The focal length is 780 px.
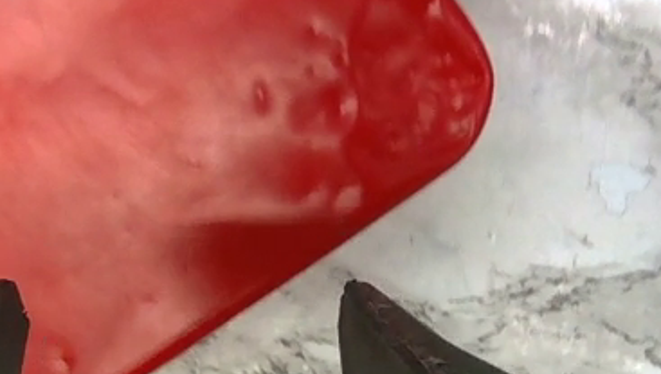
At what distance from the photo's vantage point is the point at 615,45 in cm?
23.1

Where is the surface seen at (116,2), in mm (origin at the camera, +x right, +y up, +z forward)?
(-51, 44, 180)

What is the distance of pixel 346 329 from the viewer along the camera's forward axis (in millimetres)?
142

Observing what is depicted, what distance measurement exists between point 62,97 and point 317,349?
0.399 feet

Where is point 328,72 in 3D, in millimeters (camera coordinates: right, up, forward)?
(-1, 25, 177)

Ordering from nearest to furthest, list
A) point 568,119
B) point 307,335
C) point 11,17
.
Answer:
point 11,17, point 568,119, point 307,335

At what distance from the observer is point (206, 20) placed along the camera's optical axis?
0.18m

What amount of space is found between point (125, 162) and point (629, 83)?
14.1 cm

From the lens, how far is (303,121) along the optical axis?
17.9 cm

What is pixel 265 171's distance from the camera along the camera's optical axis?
182 millimetres

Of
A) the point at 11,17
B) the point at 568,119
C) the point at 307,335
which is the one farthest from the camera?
the point at 307,335

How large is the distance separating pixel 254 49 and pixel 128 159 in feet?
0.13

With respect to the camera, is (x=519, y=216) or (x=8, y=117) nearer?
(x=8, y=117)

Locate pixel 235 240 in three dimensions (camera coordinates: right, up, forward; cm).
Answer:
(-2.3, -1.3, 18.5)

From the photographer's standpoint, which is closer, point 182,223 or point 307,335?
point 182,223

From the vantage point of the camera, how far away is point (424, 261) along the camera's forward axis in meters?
0.25

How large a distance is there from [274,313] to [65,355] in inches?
3.22

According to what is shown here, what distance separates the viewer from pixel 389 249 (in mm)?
249

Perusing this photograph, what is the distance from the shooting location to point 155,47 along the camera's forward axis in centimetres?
18.1

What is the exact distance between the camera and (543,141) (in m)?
0.24

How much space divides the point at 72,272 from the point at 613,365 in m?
0.16

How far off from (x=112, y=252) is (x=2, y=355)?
63mm
